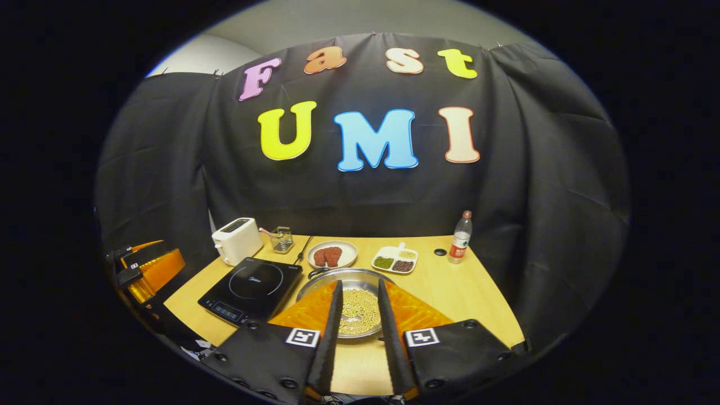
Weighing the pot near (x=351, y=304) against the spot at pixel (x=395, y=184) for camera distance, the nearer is the pot near (x=351, y=304).
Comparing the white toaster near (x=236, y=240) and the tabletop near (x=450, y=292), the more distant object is the white toaster.
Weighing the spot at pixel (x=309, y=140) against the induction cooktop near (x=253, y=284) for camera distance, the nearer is the induction cooktop near (x=253, y=284).
